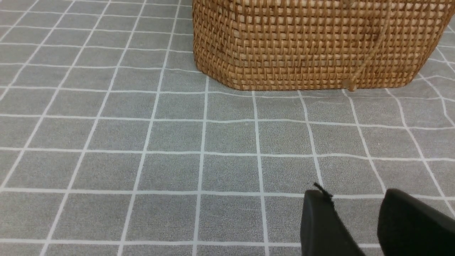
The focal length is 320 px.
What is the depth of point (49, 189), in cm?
22.3
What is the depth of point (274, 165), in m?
0.251
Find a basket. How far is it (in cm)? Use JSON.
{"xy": [312, 43], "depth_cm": 28.3}
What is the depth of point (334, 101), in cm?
31.1
